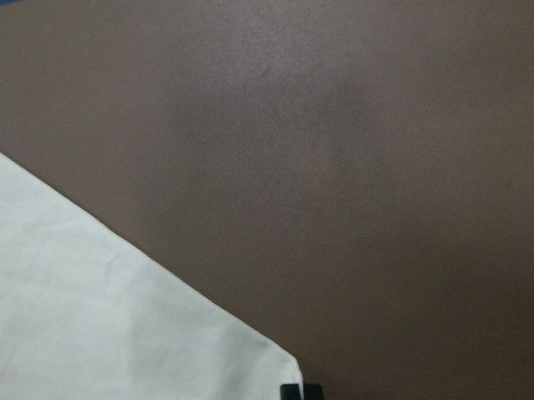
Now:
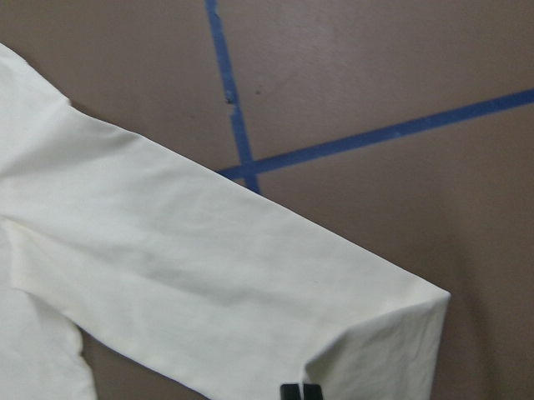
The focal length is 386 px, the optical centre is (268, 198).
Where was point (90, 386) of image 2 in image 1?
out of view
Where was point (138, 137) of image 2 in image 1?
out of view
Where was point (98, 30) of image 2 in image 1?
out of view
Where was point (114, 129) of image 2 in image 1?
out of view
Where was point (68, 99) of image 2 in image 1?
out of view
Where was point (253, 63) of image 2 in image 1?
out of view
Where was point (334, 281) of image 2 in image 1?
out of view
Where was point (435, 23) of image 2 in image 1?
out of view
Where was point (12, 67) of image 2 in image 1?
out of view
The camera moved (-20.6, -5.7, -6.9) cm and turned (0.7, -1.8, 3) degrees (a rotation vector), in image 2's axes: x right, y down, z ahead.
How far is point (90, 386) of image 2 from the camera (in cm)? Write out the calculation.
In image 1: out of view, so can't triangulate
Depth by eye ≈ 27.8 cm
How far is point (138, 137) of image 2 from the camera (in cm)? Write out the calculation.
In image 1: out of view, so can't triangulate
Depth by eye ≈ 30.6 cm
